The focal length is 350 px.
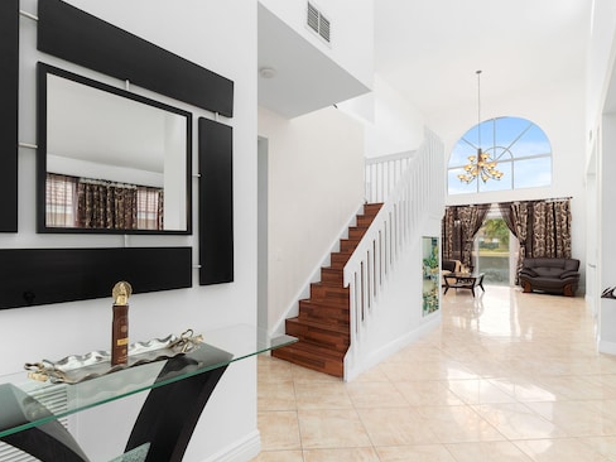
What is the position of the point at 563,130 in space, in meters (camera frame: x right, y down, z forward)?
(6.55, -2.57, 9.24)

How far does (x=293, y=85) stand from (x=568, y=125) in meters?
8.96

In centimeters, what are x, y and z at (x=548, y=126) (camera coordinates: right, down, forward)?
(633, -273, 948)

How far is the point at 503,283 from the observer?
33.7 ft

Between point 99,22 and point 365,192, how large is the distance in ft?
17.0

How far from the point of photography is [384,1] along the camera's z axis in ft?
19.9

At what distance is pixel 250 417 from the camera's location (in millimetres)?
2059

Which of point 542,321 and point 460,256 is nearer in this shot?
point 542,321

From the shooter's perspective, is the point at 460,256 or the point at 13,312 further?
the point at 460,256

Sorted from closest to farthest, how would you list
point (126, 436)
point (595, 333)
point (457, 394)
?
point (126, 436), point (457, 394), point (595, 333)

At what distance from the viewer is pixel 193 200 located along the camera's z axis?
1.78 m

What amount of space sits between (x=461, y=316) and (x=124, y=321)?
19.3ft

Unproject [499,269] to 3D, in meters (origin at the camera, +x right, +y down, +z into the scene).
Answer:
(5.58, 1.14, 10.38)

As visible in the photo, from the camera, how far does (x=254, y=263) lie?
214 centimetres

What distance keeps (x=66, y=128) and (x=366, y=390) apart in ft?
9.36

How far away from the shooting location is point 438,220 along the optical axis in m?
5.46

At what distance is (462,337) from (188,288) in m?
4.09

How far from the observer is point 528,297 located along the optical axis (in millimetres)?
8254

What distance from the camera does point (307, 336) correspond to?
386 centimetres

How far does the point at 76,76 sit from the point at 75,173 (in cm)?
38

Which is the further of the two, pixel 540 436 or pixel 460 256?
pixel 460 256

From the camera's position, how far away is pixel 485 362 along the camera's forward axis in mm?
3702

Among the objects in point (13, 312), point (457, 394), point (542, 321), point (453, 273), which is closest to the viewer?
point (13, 312)
